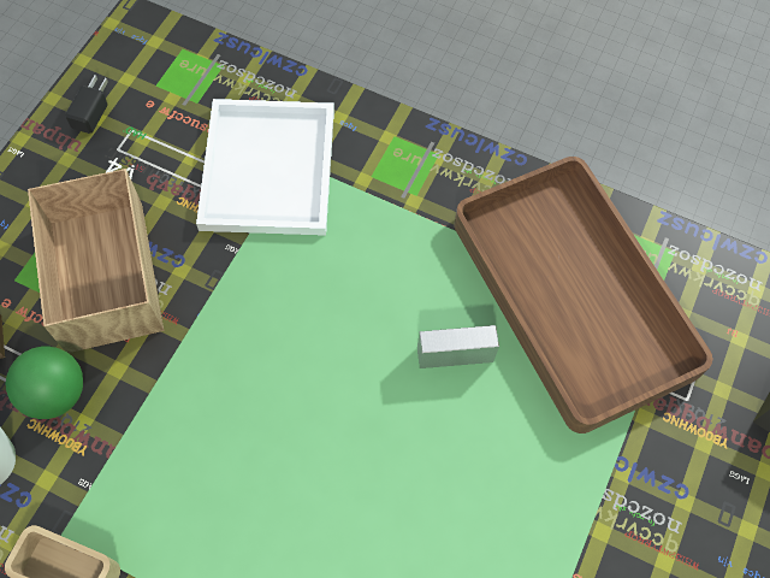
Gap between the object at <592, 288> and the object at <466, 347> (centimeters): 2.6 centimeters
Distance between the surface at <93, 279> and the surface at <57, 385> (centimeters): 14.2 centimeters
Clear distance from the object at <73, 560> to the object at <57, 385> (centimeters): 9.7 centimeters
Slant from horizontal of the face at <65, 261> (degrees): 0 deg
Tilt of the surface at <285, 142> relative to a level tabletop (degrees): 0 deg
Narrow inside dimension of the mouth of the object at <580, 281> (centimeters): 14.0 centimeters
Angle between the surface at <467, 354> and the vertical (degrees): 1 deg
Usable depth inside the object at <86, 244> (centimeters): 6.7 centimeters
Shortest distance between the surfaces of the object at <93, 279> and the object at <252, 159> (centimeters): 5.2 centimeters
